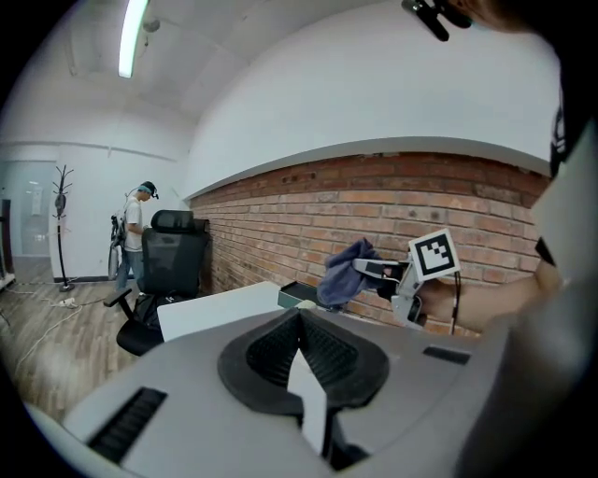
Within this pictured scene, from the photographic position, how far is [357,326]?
0.08 meters

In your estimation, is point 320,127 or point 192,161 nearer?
point 320,127

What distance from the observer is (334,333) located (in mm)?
71

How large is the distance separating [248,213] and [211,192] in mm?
909

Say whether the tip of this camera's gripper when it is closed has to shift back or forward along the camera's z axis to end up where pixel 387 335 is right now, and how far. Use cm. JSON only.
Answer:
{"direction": "back", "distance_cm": 4.7}

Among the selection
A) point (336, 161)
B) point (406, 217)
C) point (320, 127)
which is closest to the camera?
point (406, 217)

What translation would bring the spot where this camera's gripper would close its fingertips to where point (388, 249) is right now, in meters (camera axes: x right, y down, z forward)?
(0.333, -0.010, 0.374)

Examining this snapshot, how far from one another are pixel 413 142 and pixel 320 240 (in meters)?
0.54

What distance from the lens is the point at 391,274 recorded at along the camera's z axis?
0.22 meters

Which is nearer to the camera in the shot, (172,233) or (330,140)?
(330,140)

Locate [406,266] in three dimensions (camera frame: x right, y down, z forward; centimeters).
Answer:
(18.6, 4.9, 20.6)

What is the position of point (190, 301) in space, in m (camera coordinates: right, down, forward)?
(-0.472, 0.274, 0.495)

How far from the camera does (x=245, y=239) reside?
1027 millimetres

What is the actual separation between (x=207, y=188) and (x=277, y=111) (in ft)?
3.54

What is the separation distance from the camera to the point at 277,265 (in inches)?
32.41

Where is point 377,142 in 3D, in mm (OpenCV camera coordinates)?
(270, -333, 395)

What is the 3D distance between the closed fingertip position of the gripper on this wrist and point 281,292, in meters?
0.52

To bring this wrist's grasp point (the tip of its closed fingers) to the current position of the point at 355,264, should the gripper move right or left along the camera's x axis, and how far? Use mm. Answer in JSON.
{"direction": "right", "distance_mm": 112}

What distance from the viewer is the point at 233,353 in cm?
5.0

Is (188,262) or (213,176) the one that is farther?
(213,176)

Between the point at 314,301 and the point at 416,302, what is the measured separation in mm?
413

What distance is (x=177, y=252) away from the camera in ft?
2.78

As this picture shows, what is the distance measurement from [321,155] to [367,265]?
526 mm

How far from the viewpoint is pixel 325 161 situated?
0.64 meters

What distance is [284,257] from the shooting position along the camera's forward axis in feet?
2.59

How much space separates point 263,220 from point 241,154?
0.49 meters

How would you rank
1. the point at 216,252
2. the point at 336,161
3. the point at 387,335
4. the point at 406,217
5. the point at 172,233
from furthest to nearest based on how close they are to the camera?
the point at 216,252 → the point at 172,233 → the point at 336,161 → the point at 406,217 → the point at 387,335
